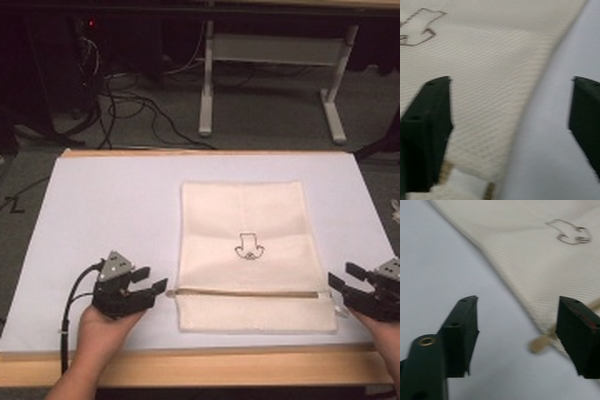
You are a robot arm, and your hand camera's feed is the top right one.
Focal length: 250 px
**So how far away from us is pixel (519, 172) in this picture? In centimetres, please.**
around 16.0 cm

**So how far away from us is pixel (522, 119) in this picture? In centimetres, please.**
around 18.4 cm

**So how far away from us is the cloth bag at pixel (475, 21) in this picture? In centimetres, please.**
around 26.0 cm

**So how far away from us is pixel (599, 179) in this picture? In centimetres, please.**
around 8.6 cm

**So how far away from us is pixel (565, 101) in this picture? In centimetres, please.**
around 19.3 cm

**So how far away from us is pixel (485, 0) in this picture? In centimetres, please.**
around 28.5 cm

